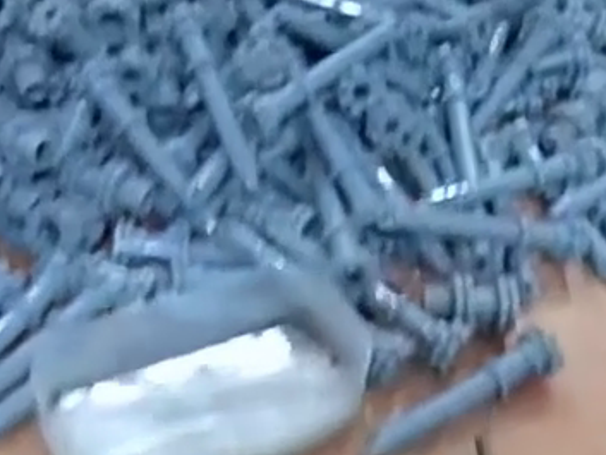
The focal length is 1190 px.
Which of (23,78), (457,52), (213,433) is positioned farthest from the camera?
(457,52)

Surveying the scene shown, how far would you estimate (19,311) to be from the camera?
0.463 m

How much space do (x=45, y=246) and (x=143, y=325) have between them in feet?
0.211

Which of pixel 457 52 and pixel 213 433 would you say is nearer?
pixel 213 433

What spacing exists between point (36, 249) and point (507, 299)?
0.195m

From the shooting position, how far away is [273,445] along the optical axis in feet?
1.421

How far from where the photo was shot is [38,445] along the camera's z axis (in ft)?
1.403

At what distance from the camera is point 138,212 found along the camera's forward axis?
507 millimetres

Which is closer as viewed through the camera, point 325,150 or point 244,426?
point 244,426

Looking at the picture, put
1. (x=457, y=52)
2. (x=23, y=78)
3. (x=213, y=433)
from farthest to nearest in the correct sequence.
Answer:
(x=457, y=52), (x=23, y=78), (x=213, y=433)

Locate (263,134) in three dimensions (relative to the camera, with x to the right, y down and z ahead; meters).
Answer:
(-0.017, -0.040, 0.515)

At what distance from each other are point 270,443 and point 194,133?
0.164 m

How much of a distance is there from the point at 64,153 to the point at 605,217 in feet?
0.804

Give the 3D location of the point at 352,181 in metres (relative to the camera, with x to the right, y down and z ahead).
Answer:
(0.022, -0.020, 0.524)

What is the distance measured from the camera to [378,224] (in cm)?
50.6

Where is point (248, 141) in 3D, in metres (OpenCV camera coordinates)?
(-0.024, -0.037, 0.513)

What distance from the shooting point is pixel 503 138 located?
57.5 centimetres

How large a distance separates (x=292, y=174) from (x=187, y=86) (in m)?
0.063

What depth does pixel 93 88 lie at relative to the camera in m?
0.513

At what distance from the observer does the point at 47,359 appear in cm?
43.0

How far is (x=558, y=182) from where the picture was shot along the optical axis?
0.555 metres

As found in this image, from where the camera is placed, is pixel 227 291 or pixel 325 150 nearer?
pixel 227 291

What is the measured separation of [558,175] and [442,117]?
6.8cm
